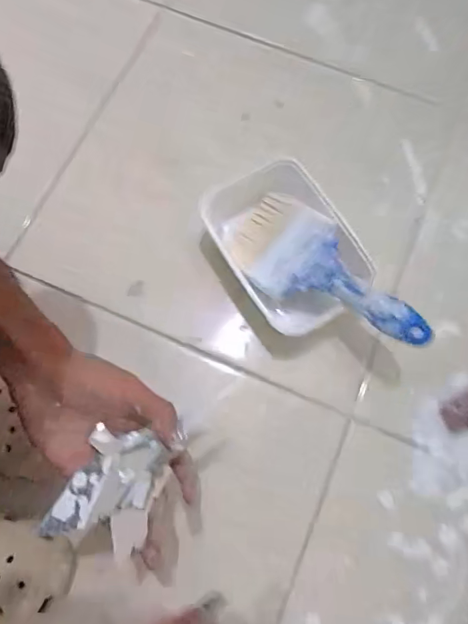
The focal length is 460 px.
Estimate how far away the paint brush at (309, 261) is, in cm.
45.0
